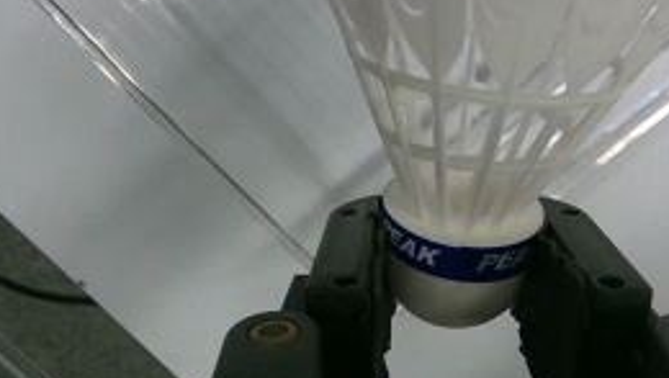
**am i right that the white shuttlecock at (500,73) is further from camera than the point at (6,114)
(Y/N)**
N

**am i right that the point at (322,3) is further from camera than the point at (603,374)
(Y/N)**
Y

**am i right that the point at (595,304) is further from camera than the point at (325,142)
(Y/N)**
N

